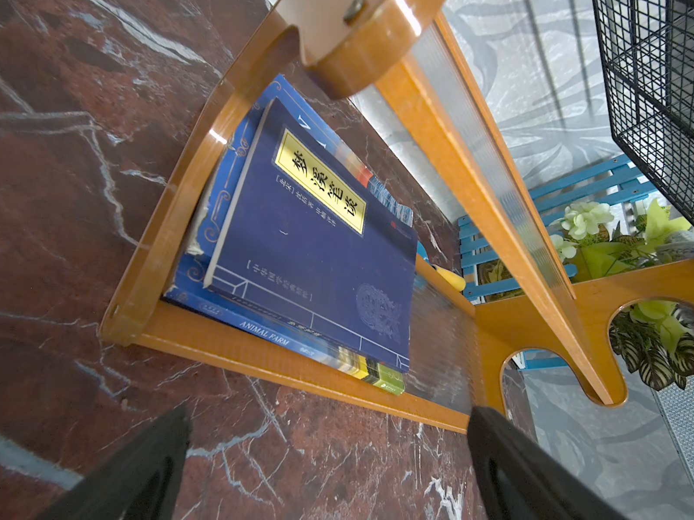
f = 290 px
(1) How far should you strafe to line up with the bookshelf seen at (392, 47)? Give it in centimeters.
Solution: 1.4 centimetres to the right
(2) What's the approach-axis offset to the bookshelf from the fingertips? Give it in centimeters.
Solution: 1.4 centimetres
